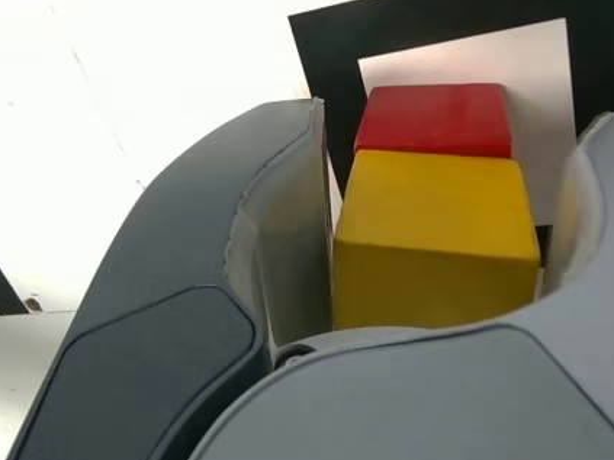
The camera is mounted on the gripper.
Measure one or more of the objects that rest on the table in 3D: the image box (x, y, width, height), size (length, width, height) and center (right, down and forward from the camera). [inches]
- red cube: [354, 84, 157, 74]; [1.5, 0.2, 1.6]; [1.4, -1.3, 6.2] in

